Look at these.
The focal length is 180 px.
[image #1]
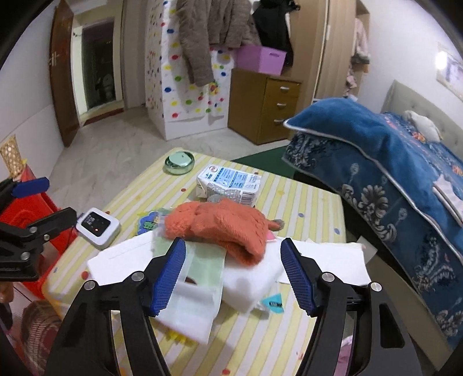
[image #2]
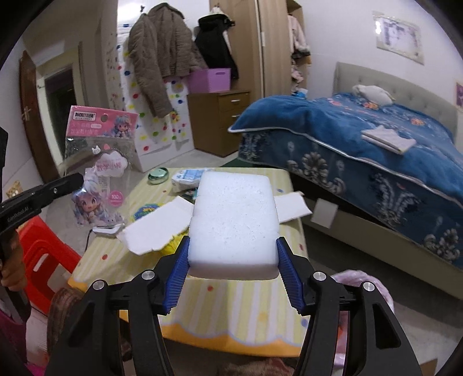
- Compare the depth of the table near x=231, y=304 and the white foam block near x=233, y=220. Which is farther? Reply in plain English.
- That would be the table.
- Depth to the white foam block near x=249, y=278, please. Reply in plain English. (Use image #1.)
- About 152mm from the camera.
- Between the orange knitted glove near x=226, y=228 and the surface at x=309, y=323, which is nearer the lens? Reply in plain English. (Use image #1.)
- The orange knitted glove near x=226, y=228.
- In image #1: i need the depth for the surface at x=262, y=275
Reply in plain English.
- Looks like 156mm.
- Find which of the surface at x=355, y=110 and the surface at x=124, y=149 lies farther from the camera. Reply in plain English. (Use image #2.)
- Farther: the surface at x=355, y=110
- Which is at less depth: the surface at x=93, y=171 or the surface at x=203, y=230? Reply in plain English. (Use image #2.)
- The surface at x=203, y=230 is closer.
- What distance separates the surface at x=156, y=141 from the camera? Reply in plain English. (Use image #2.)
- Around 1477mm.
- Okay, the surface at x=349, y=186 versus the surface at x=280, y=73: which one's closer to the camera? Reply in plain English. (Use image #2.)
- The surface at x=349, y=186, I think.
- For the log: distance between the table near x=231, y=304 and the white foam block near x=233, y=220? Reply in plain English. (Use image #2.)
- Just about 171mm.
